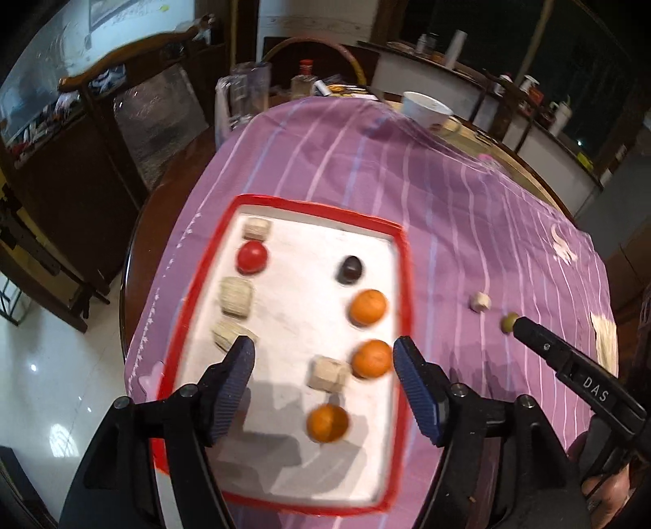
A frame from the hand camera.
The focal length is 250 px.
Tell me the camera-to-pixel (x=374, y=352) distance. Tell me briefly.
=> Looking through the camera, pixel (x=374, y=352) is about 19.7 centimeters away.
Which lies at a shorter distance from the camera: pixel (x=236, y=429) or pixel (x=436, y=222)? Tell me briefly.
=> Of pixel (x=436, y=222) and pixel (x=236, y=429), the one nearer the lens is pixel (x=236, y=429).
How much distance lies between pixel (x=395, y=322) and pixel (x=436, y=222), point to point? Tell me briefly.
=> The distance separating pixel (x=395, y=322) and pixel (x=436, y=222) is roughly 17.4 centimeters.
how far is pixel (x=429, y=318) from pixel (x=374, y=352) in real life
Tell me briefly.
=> Pixel (x=374, y=352) and pixel (x=429, y=318) sit about 9.2 centimeters from each other.
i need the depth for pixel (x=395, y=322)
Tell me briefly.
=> Pixel (x=395, y=322) lies at roughly 24.3 centimeters from the camera.
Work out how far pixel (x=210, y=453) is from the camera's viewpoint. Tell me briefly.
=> Along the camera's viewing axis, pixel (x=210, y=453) is 15.8 centimeters out.
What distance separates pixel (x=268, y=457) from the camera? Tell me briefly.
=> Pixel (x=268, y=457) has a depth from the camera of 16.6 centimeters.
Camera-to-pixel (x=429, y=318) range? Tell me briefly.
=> In this image, the depth of pixel (x=429, y=318) is roughly 25.1 centimeters.
